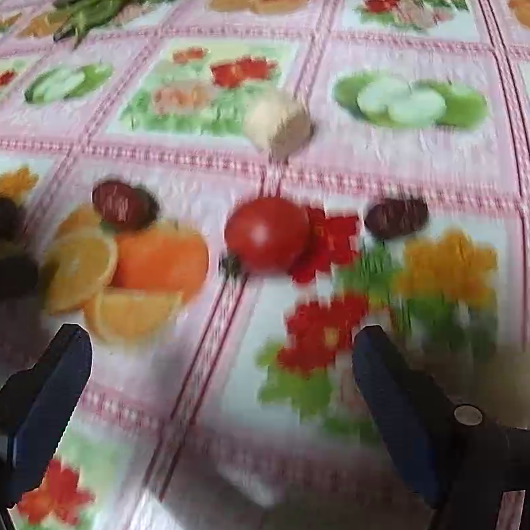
(1) The beige chunk is the target. Which way does the dark red date have to move in the image to reach it, right or left?
Solution: left
(2) quick one: does the dark red date move right or left to get to the red tomato located at (268, 234)?
Solution: left
(3) To land on the dark red date, should the beige chunk move up or down on screen?
Solution: down
(4) Is the red tomato located at (268, 234) too wide to go between the gripper's fingers at their full opening of 50 mm?
Solution: nope
(5) Hey, in this wrist-cam shot, is the red tomato located at (268, 234) down or up from the beige chunk?
Solution: down
